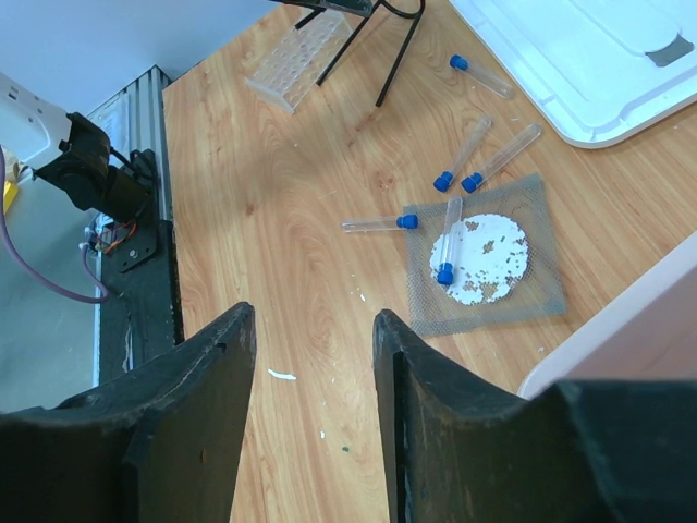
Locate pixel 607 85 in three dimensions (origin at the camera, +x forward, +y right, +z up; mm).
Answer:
(408, 223, 152)

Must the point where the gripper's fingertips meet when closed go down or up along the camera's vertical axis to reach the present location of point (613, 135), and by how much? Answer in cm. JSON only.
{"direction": "up", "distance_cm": 11.7}

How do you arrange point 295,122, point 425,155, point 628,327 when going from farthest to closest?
1. point 295,122
2. point 425,155
3. point 628,327

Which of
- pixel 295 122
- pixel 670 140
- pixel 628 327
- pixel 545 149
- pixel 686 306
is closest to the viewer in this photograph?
pixel 628 327

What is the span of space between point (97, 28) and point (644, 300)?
0.843 metres

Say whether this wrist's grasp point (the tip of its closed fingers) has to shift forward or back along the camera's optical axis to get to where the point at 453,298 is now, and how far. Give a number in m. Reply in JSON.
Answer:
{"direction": "forward", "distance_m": 0.248}

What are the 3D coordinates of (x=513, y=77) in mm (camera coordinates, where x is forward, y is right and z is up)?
(447, 157, 175)

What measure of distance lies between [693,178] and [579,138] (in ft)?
0.276

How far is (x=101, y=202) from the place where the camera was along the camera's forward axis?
1.899ft

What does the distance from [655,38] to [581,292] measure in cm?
23.8

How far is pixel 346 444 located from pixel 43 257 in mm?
608

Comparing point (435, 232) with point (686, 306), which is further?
point (435, 232)

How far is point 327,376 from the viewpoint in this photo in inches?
16.56

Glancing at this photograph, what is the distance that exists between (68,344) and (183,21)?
0.540 m

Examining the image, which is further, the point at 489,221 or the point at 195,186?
the point at 195,186

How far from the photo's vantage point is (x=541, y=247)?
380 mm

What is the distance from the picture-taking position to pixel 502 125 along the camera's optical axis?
1.460ft

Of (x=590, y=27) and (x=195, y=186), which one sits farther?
(x=195, y=186)

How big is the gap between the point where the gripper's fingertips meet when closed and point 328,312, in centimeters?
30.0

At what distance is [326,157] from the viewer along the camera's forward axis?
53.1 cm

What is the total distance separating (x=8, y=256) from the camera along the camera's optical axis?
0.774m

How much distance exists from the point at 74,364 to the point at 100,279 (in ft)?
0.380

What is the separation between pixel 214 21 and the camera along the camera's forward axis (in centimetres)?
76.9

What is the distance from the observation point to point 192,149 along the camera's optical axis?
65.7 centimetres

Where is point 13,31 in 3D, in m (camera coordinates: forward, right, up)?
(0.698, -0.520, 0.358)

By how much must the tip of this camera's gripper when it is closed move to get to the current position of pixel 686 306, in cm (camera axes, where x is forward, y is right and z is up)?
(8.2, 17.5, -0.5)

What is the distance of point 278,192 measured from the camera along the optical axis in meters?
0.543
